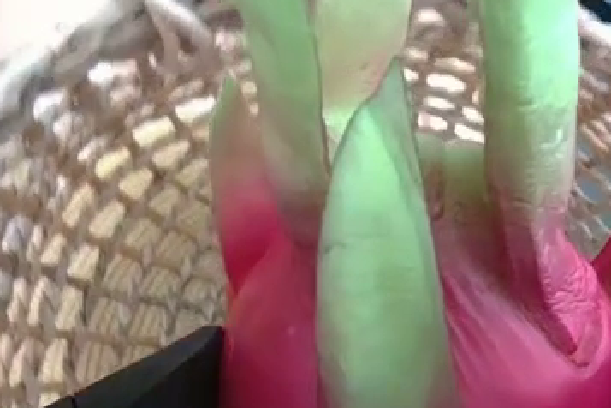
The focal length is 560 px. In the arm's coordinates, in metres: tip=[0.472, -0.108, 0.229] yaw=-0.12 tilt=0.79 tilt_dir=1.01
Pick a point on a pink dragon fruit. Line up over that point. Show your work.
Pink dragon fruit: at (409, 367)
Where the gripper would land: (415, 350)
Error right in the picture ≈ -0.014 m
Error up in the picture ≈ -0.008 m
Picture right, in the arm's axes = (cos(yaw), sin(yaw)) = (cos(-0.12), sin(-0.12)) = (0.993, -0.120)
Picture up, in the arm's axes = (-sin(yaw), cos(yaw)) = (0.120, 0.993)
Move = error right · picture right + error up · picture up = -0.014 · (0.993, -0.120) + (-0.008) · (0.120, 0.993) = (-0.015, -0.006) m
Goal = tip + move = (0.472, -0.108) + (-0.015, -0.006) = (0.457, -0.114) m
Distance to move = √((-0.015)² + (-0.006)²) = 0.016 m
Already lined up (within 0.02 m)? 0.016 < 0.02, so yes
